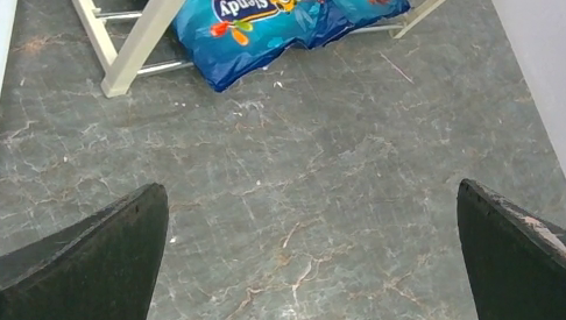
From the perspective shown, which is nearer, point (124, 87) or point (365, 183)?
point (124, 87)

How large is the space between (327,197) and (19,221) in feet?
0.946

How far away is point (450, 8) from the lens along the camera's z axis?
865mm

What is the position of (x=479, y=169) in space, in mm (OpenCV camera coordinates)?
(286, 14, 716)

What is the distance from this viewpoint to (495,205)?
0.383 ft

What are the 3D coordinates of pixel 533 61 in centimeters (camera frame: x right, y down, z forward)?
(49.3, -19.4, 94.6)

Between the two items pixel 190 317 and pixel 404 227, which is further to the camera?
pixel 404 227

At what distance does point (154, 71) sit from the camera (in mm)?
471

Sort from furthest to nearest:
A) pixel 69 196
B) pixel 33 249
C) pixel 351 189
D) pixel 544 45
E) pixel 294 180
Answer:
pixel 544 45 → pixel 351 189 → pixel 294 180 → pixel 69 196 → pixel 33 249

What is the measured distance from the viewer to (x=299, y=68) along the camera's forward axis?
23.36 inches

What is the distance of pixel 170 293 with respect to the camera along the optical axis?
1.350ft

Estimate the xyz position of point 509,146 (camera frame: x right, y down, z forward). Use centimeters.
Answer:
(36.7, -2.2, 79.1)

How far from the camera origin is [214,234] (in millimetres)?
452

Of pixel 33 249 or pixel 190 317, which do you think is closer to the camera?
pixel 33 249

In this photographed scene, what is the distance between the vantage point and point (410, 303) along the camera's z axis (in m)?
0.544

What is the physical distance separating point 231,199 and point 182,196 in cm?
4.7

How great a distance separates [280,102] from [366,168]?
0.129 meters

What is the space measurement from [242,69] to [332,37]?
125 millimetres

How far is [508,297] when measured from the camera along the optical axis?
10.8 cm

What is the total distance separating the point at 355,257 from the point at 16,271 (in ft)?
1.522

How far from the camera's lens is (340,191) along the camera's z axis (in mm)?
553

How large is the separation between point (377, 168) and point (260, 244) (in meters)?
0.197

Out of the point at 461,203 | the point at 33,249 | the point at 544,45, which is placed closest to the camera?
the point at 33,249
